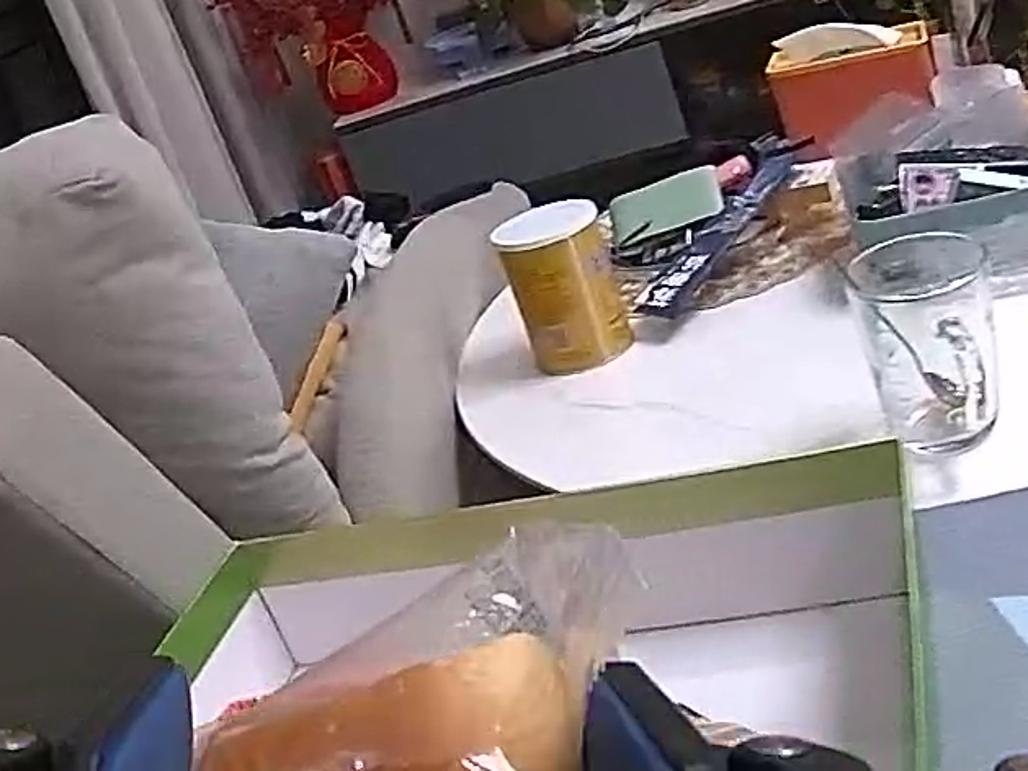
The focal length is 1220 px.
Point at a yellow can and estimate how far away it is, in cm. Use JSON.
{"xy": [556, 265], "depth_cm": 90.6}
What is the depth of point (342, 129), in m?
2.432
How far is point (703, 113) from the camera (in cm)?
226.8
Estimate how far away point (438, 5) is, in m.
2.404
